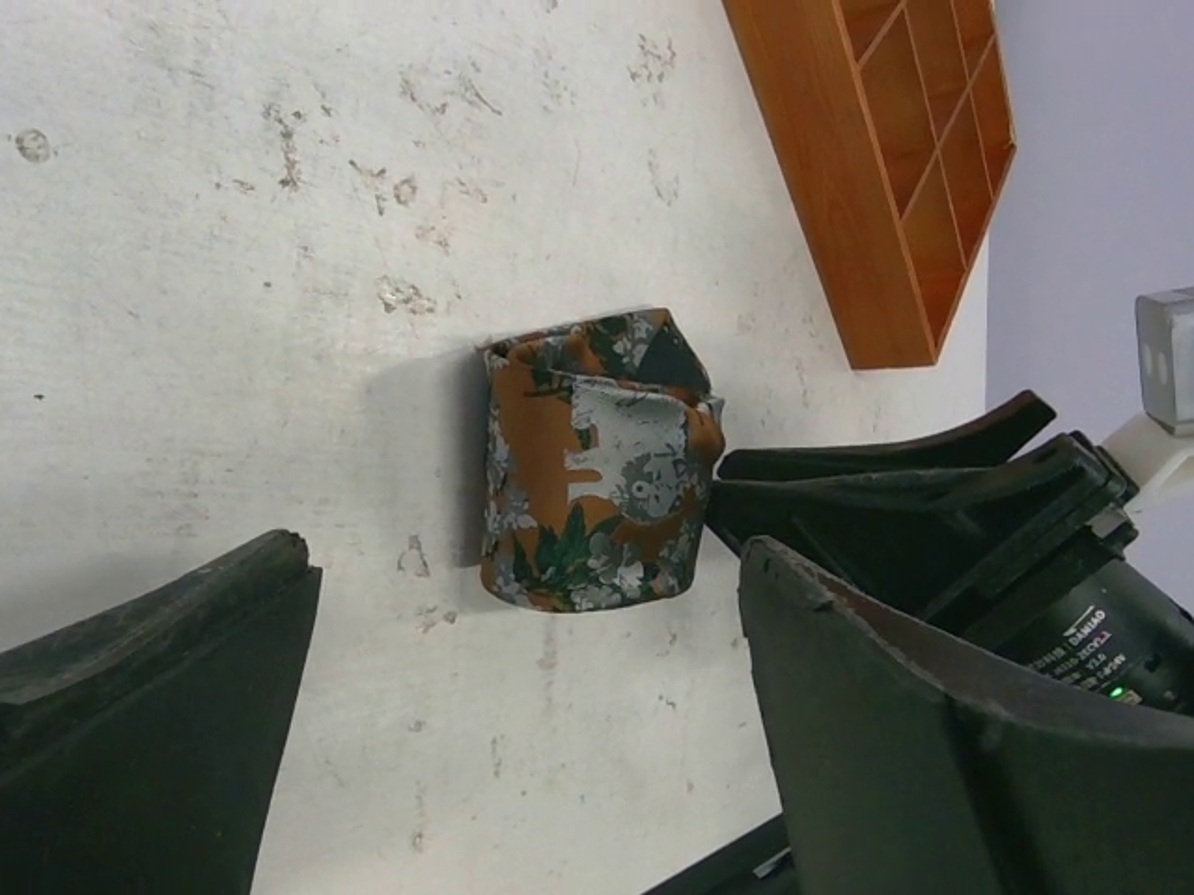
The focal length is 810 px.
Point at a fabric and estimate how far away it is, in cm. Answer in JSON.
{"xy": [605, 437], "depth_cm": 23.1}
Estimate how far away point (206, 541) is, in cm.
20.1
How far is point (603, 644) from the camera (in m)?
0.317
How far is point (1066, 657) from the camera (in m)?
0.251
